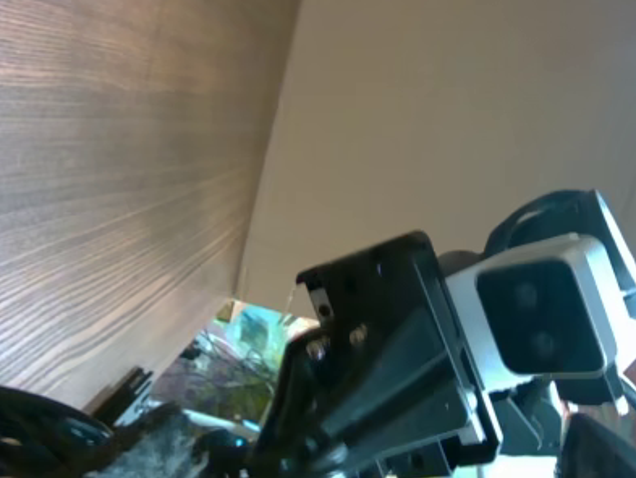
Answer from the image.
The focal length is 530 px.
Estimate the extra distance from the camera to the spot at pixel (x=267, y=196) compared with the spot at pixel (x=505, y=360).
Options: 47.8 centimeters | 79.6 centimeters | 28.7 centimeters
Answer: 79.6 centimeters
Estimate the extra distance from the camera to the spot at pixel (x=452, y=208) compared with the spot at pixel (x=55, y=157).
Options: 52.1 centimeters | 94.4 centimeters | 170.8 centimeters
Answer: 52.1 centimeters
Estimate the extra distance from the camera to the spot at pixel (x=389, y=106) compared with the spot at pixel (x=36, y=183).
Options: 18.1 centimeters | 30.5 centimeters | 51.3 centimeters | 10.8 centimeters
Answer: 51.3 centimeters
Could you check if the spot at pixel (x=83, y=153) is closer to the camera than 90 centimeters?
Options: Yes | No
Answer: Yes
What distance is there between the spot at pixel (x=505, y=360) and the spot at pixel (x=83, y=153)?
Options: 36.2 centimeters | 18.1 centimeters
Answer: 36.2 centimeters
